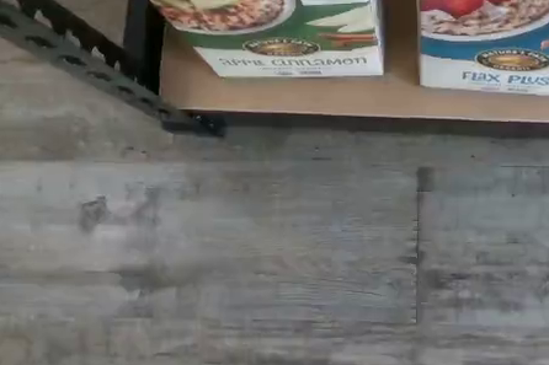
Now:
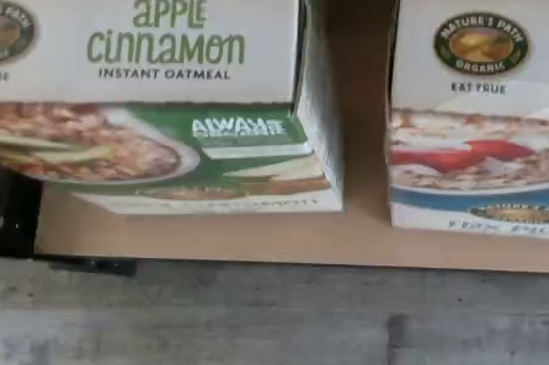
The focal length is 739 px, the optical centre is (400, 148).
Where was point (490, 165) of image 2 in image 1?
[487, 9]
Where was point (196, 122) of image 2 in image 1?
out of view
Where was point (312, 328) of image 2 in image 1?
[359, 177]
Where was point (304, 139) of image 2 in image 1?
out of view
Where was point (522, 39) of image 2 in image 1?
out of view
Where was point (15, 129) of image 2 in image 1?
out of view
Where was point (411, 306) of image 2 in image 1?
[435, 161]
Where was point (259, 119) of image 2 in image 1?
out of view
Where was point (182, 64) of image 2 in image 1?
out of view
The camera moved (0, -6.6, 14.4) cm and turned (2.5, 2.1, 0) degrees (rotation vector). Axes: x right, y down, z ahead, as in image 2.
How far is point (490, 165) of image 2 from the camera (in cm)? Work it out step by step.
Match in image 1: (487, 9)
Lens distortion: small
Corrected for the turn = (487, 9) rotated by (-2.5, -2.1, 0) degrees = (459, 43)
Shift in y = 43 - 165 = -122 px
Pixels from centre = 43 - 148 = -105 px
Depth = (focal length * move down - pixels from centre * move ahead) / shift = (739 * (-6.6) - (-105) * 14.4) / (-122) = (-4877.4 - (-1512)) / (-122) = -3365.4 / (-122) = 27.6 cm
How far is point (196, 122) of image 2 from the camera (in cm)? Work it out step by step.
Match in image 1: out of view, so can't triangulate
Estimated depth ≈ 23.1 cm
